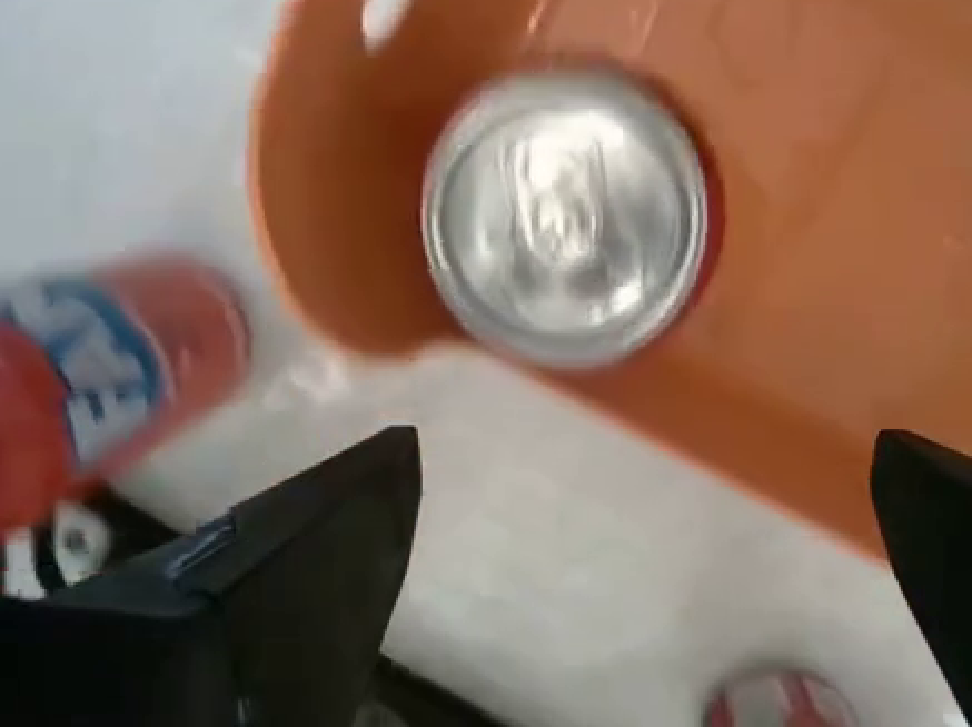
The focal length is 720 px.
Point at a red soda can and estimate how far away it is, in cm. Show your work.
Location: (563, 207)
Endpoints: (564, 70), (564, 370)
Span in pixels = 370 - 70 = 300 px
Real span ≈ 6.0 cm
Distance from the camera = focal length × real span / span in pixels = 720 × 6.0 / 300 = 14.4 cm
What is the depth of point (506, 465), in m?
0.293
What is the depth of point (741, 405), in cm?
27.0
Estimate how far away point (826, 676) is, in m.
0.308
